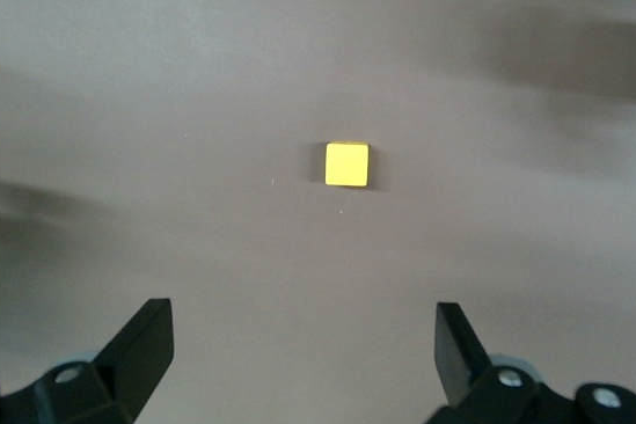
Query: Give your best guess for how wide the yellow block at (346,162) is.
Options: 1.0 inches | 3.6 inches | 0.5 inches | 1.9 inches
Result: 1.9 inches
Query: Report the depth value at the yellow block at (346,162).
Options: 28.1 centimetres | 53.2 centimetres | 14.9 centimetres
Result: 53.2 centimetres
